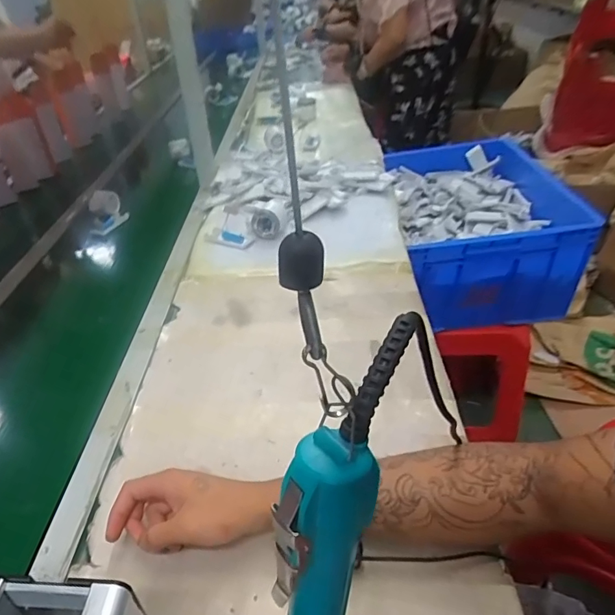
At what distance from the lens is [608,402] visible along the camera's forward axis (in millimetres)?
1462

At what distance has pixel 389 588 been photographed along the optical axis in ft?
1.27

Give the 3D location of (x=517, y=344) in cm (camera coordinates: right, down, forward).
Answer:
(45.0, 9.2, 112.2)

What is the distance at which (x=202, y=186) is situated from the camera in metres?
1.12

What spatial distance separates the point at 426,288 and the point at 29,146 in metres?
1.11

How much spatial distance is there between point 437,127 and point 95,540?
2.03 meters

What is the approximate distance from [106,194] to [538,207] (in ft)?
3.18

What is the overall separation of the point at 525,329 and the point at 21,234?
1.26 metres

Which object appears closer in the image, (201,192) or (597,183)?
(201,192)

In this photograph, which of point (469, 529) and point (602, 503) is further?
point (469, 529)

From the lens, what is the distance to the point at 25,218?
1207 millimetres

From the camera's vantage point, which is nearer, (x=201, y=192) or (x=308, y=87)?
(x=201, y=192)

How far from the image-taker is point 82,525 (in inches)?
16.94

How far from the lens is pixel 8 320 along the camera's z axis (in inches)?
49.47

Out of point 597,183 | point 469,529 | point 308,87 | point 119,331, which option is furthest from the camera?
point 597,183

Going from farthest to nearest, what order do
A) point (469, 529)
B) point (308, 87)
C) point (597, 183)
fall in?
point (597, 183) > point (308, 87) > point (469, 529)

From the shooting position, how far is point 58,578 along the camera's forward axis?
390mm

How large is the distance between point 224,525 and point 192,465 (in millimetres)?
136

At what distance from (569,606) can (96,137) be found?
5.470 feet

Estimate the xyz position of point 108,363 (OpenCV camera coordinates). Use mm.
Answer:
(-673, 190, 1481)

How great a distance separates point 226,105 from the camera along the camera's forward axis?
182.4 cm

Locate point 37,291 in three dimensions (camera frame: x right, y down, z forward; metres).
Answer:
(-0.829, -0.048, 1.343)

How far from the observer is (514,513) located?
0.40 metres
